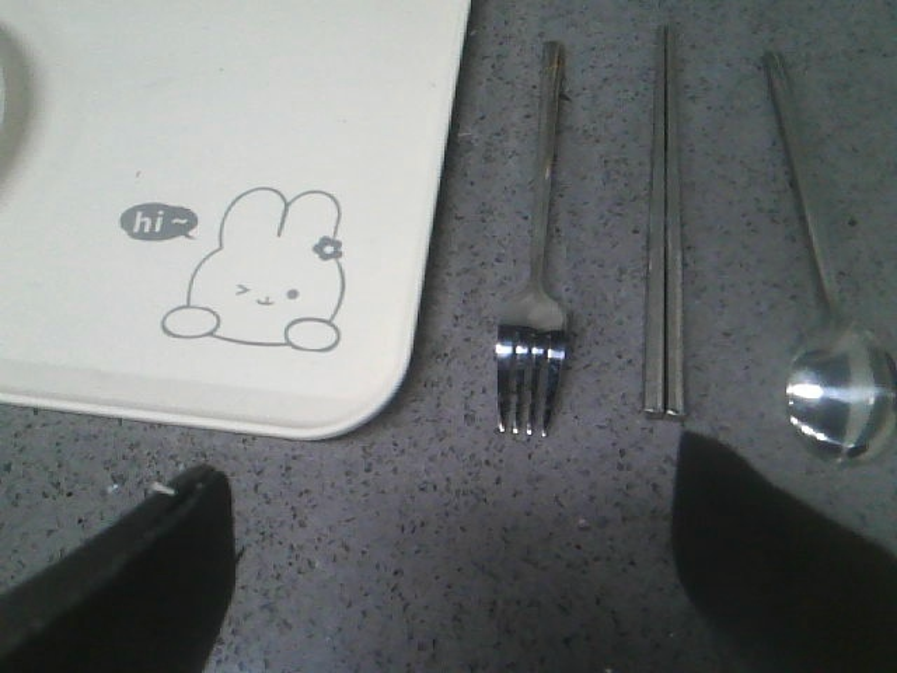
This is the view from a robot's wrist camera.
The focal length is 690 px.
I need to line up with the fork near (530, 347). How far sideways? Answer in centimeters. Round it. Digits only. Count left as positive.

-3

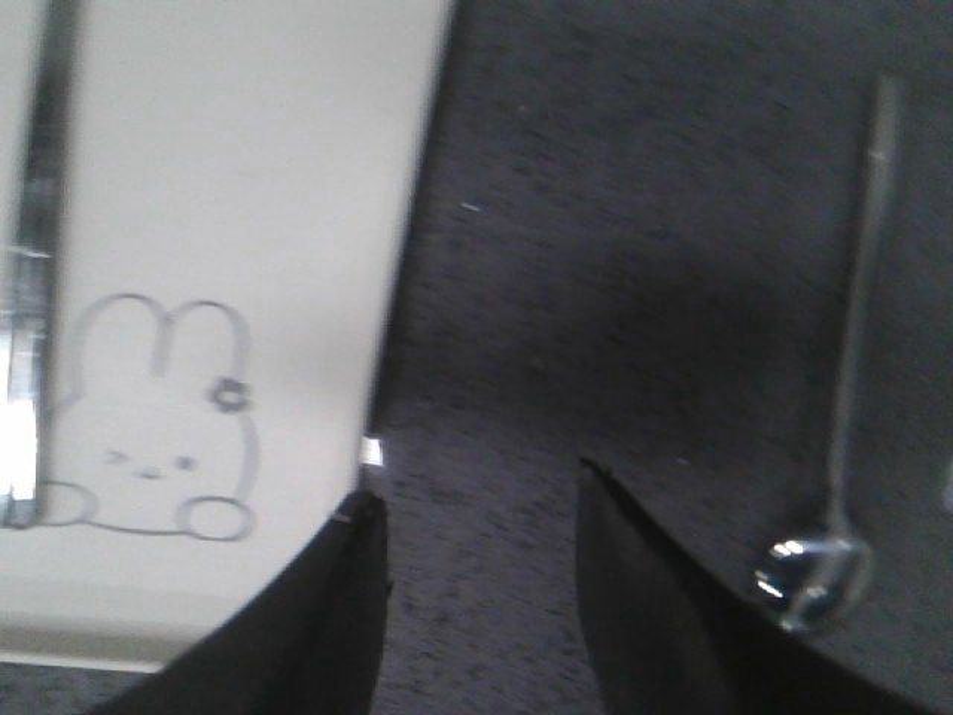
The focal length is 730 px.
I need to line up with the thin silver utensil handle near (32, 249). How far sideways? Answer in centimeters. Round it. Digits only. Use signs: + is left.

13

